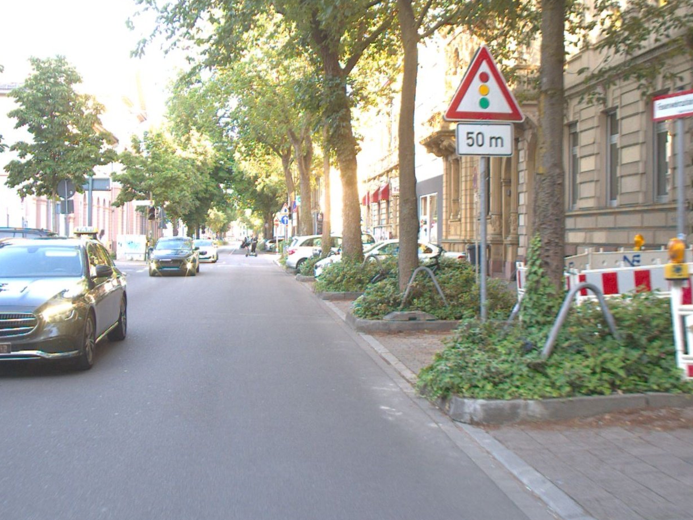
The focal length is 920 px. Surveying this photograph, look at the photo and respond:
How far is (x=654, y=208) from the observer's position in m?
19.1

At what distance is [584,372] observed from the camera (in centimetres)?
798

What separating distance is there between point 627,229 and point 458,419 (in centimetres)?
1371

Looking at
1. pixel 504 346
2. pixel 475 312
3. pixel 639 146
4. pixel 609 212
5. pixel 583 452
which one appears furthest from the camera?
pixel 609 212

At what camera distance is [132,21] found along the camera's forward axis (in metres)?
16.3

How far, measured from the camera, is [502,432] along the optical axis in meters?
7.40

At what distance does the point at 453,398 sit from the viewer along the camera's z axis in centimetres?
822

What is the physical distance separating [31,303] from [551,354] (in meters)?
5.38

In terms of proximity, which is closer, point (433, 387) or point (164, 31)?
point (433, 387)

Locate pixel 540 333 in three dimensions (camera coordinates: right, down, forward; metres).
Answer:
(1.75, 0.63, 8.46)

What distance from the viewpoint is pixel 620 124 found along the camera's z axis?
21.7m

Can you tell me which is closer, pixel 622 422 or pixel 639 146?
pixel 622 422

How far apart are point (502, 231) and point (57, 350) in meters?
22.4

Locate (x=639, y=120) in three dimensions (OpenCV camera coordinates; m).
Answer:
(6.21, -2.84, 19.81)

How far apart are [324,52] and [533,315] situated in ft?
52.3

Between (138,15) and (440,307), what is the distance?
735 centimetres

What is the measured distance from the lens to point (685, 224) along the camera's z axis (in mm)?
17777

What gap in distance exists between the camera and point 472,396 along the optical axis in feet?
26.1

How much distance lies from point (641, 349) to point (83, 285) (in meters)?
6.16

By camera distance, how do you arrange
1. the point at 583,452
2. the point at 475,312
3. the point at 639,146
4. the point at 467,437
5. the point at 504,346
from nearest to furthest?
the point at 583,452 → the point at 467,437 → the point at 504,346 → the point at 475,312 → the point at 639,146

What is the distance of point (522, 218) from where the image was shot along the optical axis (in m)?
27.6

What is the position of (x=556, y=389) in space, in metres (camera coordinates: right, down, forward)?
(1.75, 1.02, 7.83)

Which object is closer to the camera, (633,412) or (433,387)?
(633,412)
